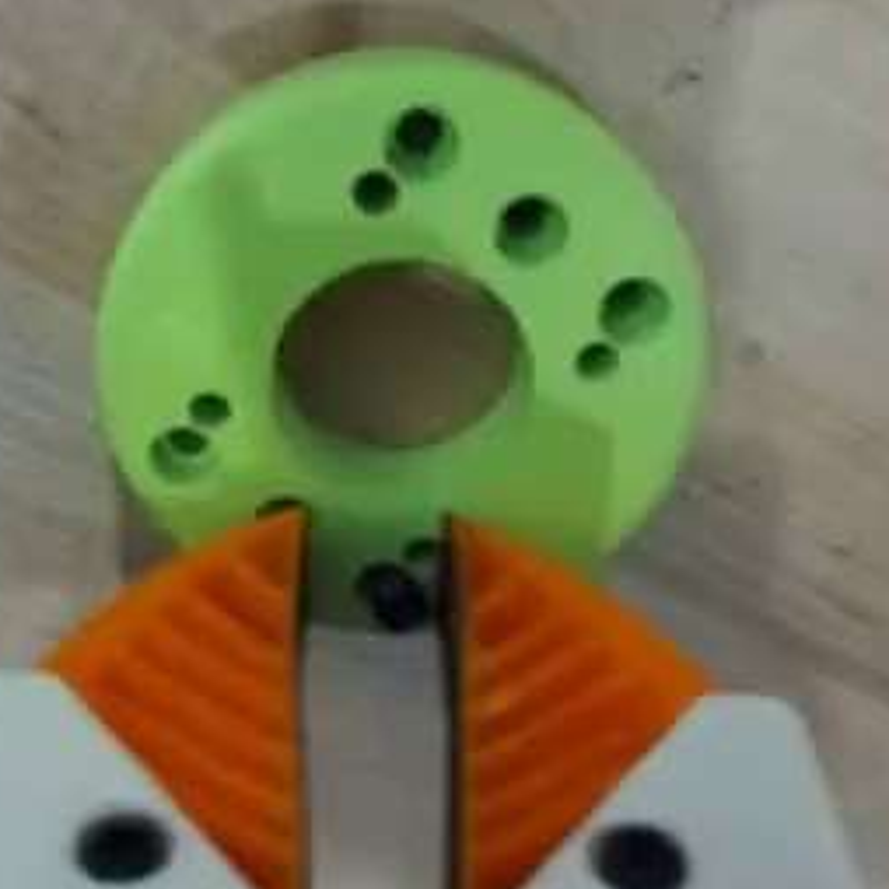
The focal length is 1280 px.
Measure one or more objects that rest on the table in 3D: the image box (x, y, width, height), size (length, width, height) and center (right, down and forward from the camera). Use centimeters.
- green ring with holes: [98, 49, 612, 574]; [8.6, 7.9, 2.1]; [-0.8, -1.7, 19.3] cm

